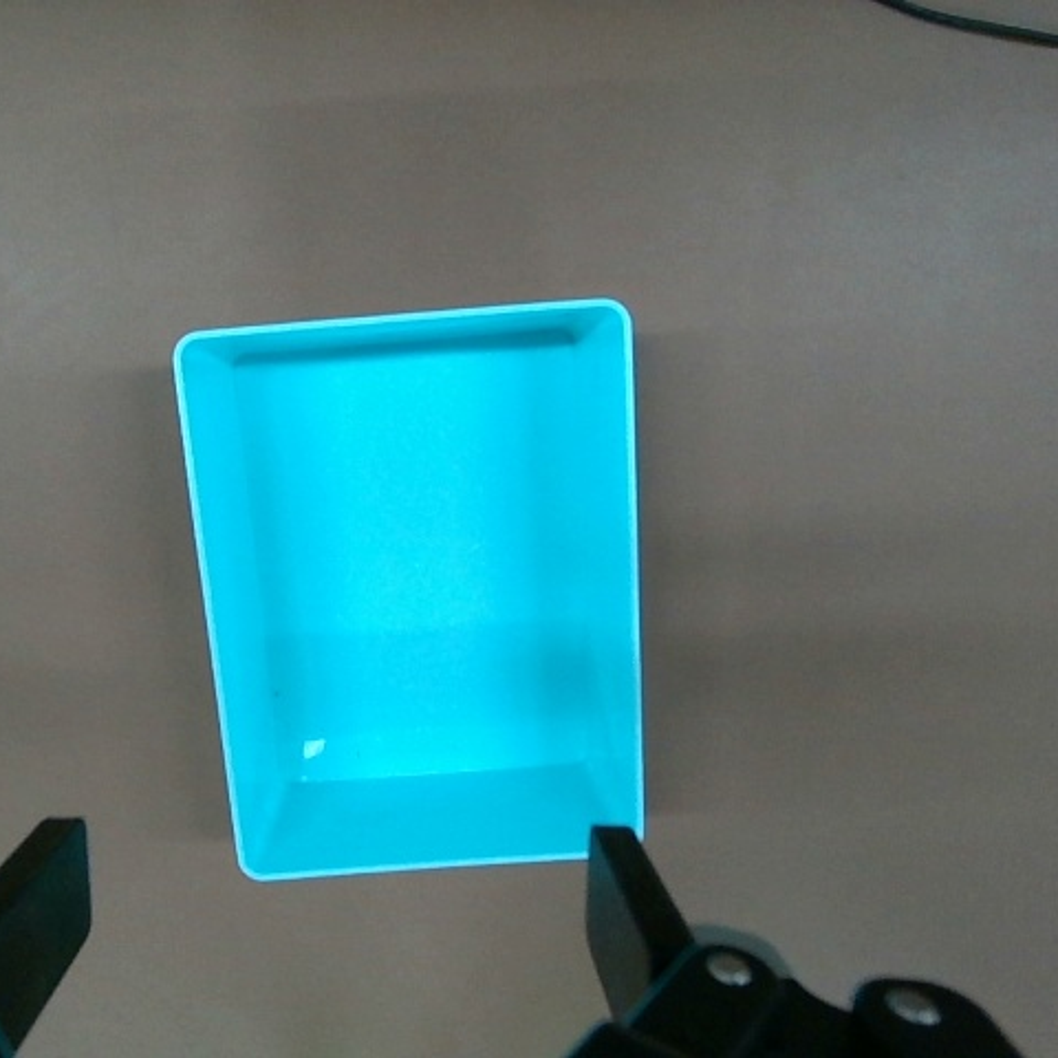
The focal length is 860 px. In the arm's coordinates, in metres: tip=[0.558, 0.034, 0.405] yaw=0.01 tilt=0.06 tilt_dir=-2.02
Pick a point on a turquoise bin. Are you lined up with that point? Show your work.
Turquoise bin: at (413, 483)
Going straight down, the gripper lands at: (394, 522)
Gap right in the image ≈ 0.012 m
Gap up in the image ≈ 0.025 m
Image right, in the arm's axes = (cos(yaw), sin(yaw)) = (cos(0.01), sin(0.01)) = (1.000, 0.010)
Image up, in the arm's axes = (-sin(yaw), cos(yaw)) = (-0.010, 1.000)
Move = gap right × image right + gap up × image up = 0.012 × (1.000, 0.010) + 0.025 × (-0.010, 1.000) = (0.012, 0.025) m
New position = tip + move = (0.558, 0.034) + (0.012, 0.025) = (0.570, 0.059) m
Length of the move = √(0.012² + 0.025²) = 0.028 m
Lined up (within 0.02 m)? 0.028 ≥ 0.02, so no
